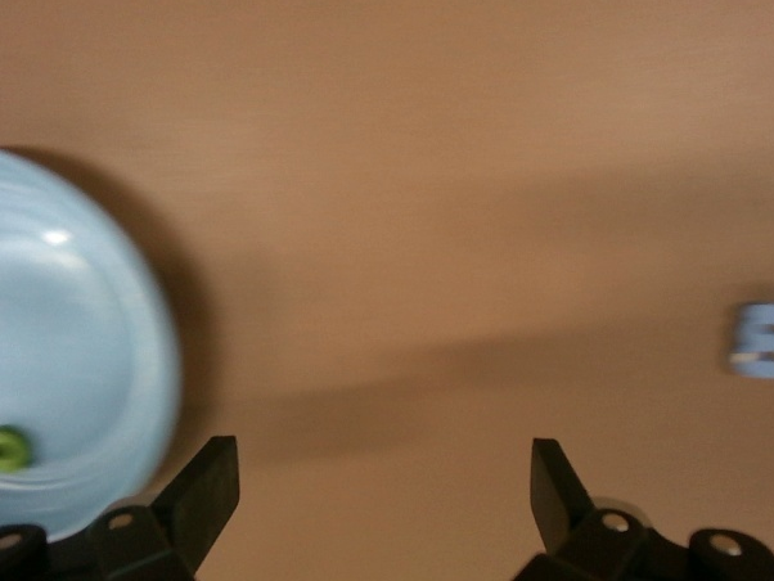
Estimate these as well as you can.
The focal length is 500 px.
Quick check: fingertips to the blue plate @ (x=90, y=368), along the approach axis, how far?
0.089 metres

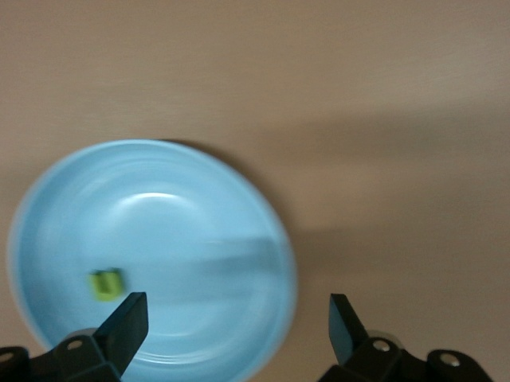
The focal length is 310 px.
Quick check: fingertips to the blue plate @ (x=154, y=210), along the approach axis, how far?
0.066 metres

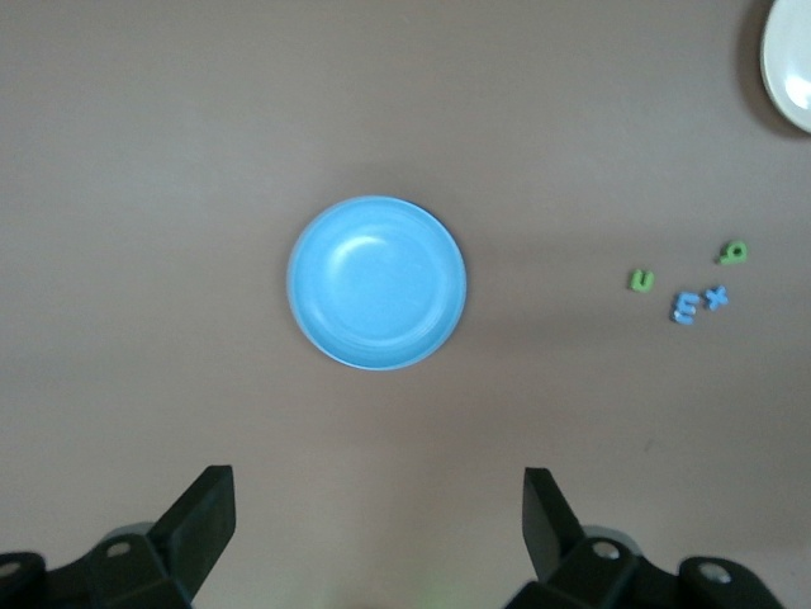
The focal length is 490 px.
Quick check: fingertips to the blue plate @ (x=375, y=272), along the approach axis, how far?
0.422 metres

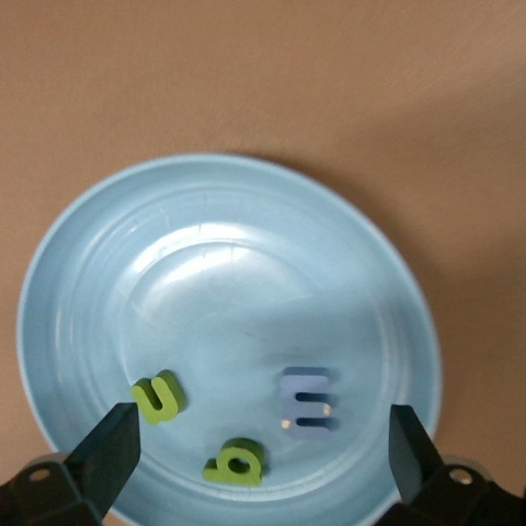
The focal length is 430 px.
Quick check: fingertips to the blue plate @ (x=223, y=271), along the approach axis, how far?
0.046 metres

